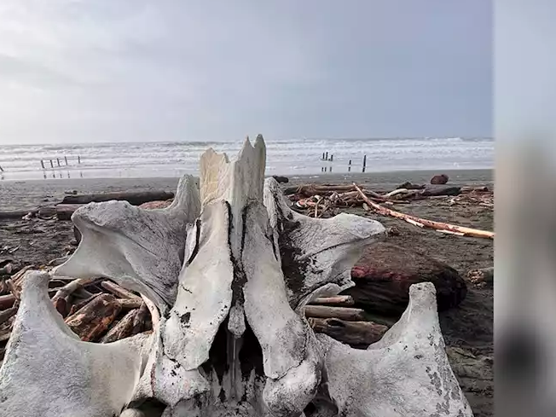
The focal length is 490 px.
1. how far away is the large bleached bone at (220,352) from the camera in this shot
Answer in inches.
about 46.0 in
